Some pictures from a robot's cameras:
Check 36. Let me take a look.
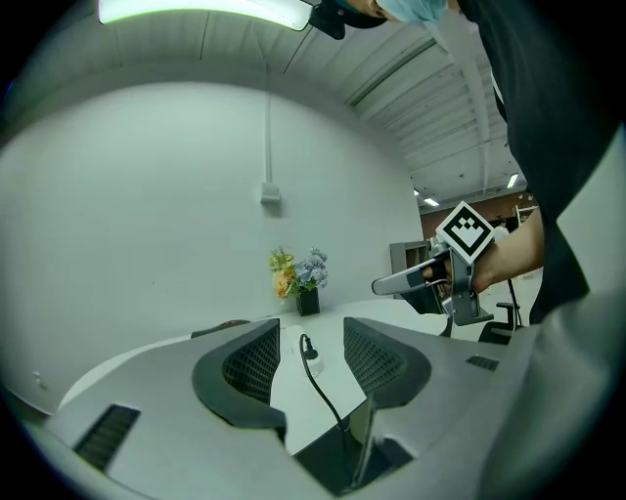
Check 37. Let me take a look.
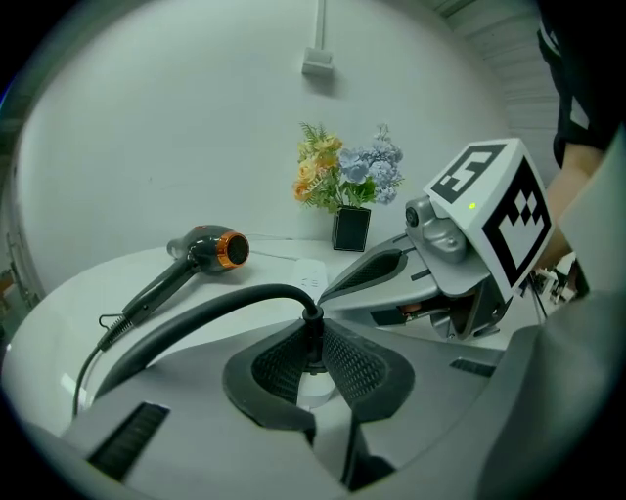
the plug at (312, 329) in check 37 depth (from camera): 10.0 centimetres.
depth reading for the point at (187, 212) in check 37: 39.6 centimetres.
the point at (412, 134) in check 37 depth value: 43.3 centimetres.
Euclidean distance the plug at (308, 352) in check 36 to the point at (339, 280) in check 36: 62.2 centimetres.
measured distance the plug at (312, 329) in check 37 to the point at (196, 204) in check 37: 52.1 centimetres.
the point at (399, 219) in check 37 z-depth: 55.4 centimetres.
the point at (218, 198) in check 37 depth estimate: 40.4 centimetres.
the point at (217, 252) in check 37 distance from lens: 20.4 centimetres.
